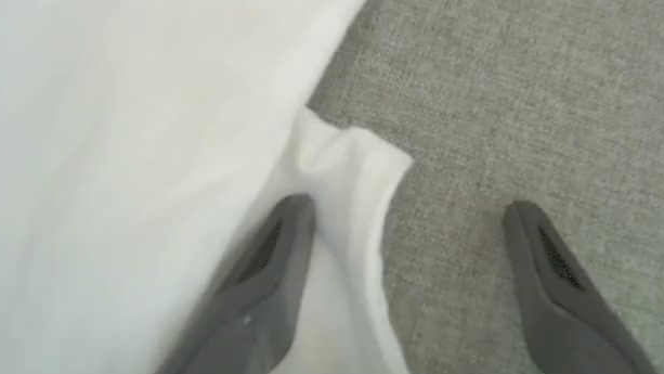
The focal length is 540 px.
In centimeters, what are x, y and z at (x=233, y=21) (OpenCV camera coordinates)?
(-2.0, -3.4, 11.0)

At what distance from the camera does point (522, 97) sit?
0.114 metres

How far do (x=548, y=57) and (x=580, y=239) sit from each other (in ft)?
0.138

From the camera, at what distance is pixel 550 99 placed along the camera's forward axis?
0.371 ft

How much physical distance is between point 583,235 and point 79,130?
102 millimetres

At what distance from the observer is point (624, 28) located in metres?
0.116

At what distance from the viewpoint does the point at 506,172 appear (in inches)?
4.27

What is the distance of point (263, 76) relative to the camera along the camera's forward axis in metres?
0.106

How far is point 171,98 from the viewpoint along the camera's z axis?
0.107 m

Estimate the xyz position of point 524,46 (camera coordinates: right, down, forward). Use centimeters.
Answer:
(4.5, -3.3, 11.8)

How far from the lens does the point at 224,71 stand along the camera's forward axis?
0.107 meters

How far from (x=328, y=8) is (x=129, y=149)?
4.7 cm

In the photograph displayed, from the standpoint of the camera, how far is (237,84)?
106mm

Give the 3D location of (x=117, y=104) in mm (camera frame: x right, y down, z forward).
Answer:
(-41, -16, 106)

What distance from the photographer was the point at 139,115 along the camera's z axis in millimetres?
106
